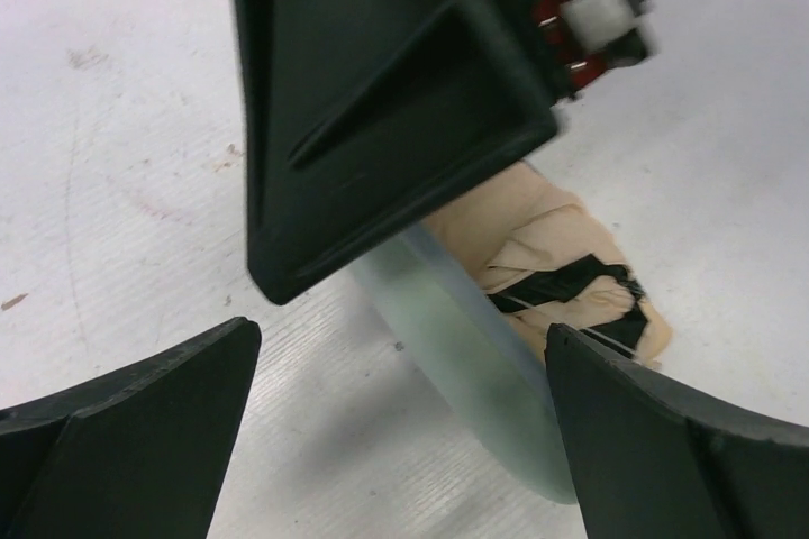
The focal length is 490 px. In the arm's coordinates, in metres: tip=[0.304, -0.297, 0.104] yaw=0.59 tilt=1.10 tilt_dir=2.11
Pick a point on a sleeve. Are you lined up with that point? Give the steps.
Sleeve: pixel (460, 348)
Spot straight below the gripper: (390, 348)
Error right in the picture ≈ 0.020 m
Error up in the picture ≈ -0.005 m
Picture right, in the arm's axes = (cos(yaw), sin(yaw)) = (cos(0.59), sin(0.59)) = (0.831, 0.556)
Picture up, in the arm's axes = (-sin(yaw), cos(yaw)) = (-0.556, 0.831)
Move = error right * picture right + error up * picture up = 0.020 * (0.831, 0.556) + (-0.005) * (-0.556, 0.831) = (0.019, 0.007) m
Goal = tip + move = (0.304, -0.297) + (0.019, 0.007) = (0.323, -0.290) m
Length of the move = sqrt(0.019^2 + 0.007^2) = 0.02025 m
Lined up (within 0.02 m)? 0.02025 >= 0.02, so no
